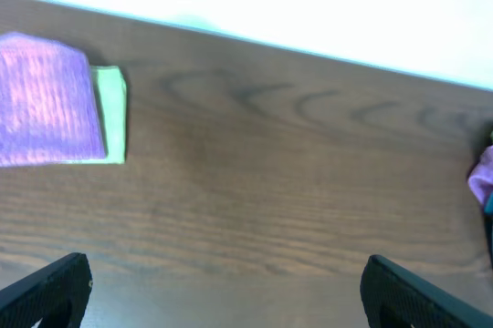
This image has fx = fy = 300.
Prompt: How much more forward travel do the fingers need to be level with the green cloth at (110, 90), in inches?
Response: 11.4 in.

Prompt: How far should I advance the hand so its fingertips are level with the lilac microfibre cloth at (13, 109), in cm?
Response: 22.3 cm.

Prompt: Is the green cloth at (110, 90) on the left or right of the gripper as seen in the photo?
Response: Left.

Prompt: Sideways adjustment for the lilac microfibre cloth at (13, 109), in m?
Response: Left 0.215 m.

